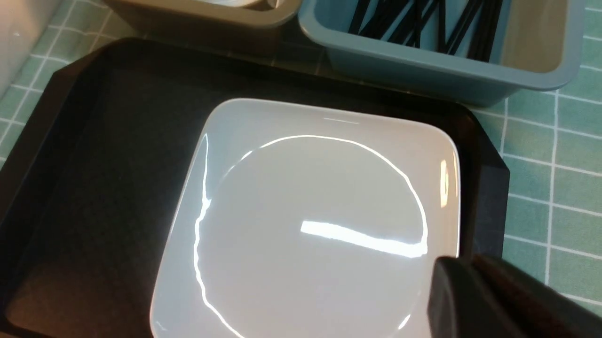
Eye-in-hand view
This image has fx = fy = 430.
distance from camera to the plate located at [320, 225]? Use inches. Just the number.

14.7

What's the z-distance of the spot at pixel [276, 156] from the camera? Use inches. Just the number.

15.6

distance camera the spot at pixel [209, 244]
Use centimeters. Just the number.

37.0

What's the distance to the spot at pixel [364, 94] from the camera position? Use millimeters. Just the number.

417

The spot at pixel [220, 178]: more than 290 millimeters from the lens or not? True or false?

True.

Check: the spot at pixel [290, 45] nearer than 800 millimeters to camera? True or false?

True.

